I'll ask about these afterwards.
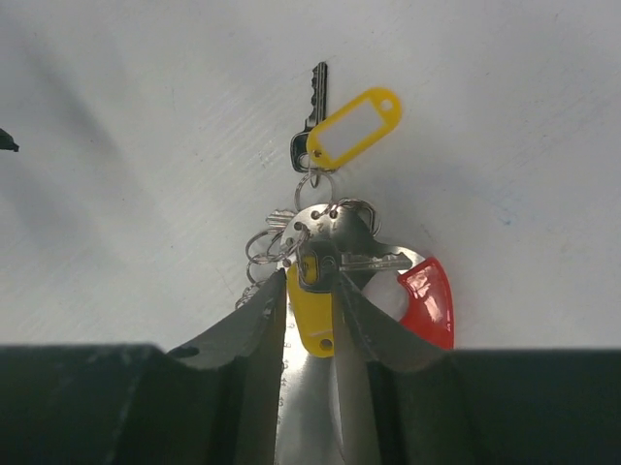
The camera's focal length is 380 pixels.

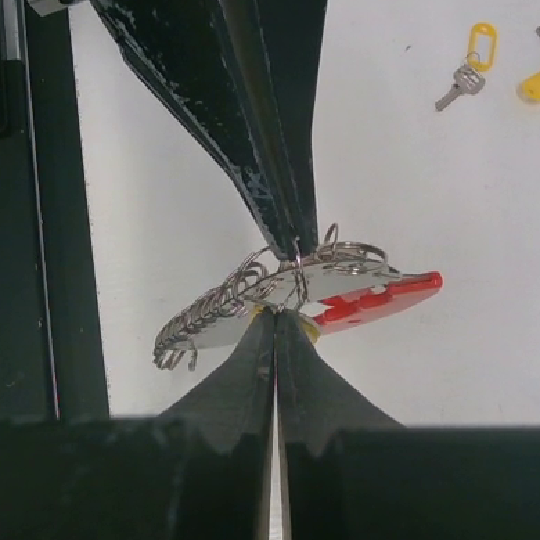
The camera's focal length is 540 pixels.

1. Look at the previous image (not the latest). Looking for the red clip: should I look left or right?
Right.
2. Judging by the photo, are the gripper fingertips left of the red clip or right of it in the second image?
Left.
